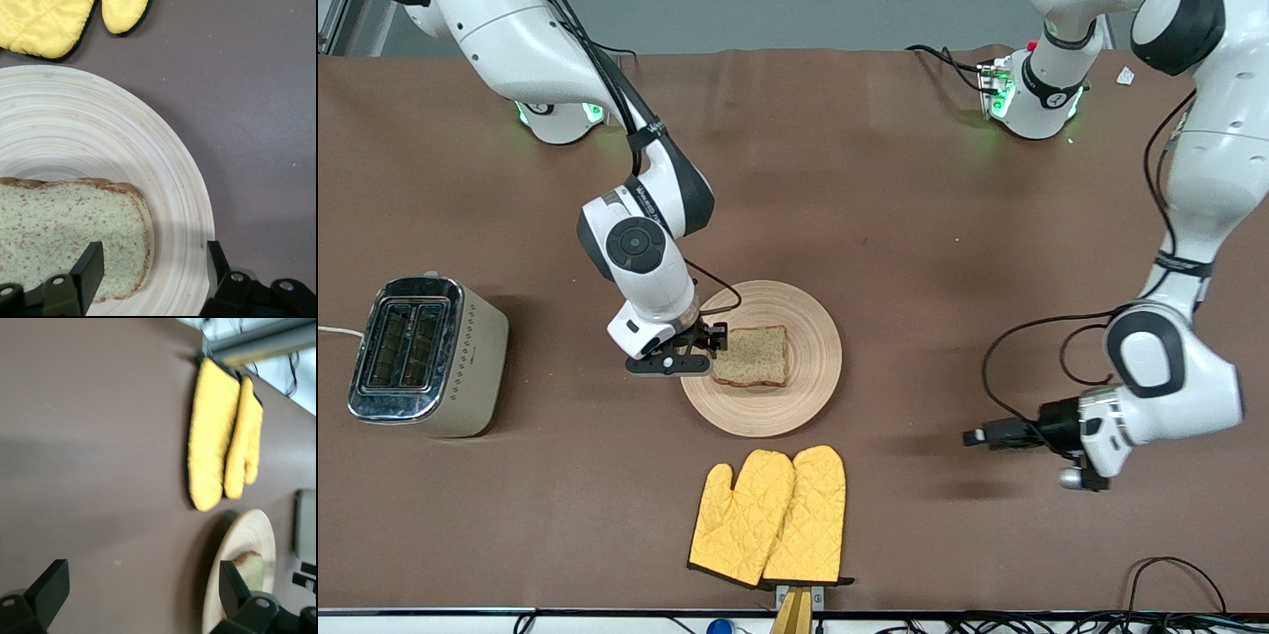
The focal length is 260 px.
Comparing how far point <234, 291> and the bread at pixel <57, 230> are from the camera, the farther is the bread at pixel <57, 230>.
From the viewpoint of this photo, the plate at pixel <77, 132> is 234mm away.
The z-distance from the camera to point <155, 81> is 250mm.
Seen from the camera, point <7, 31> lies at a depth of 234mm.
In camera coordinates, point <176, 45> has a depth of 247mm.
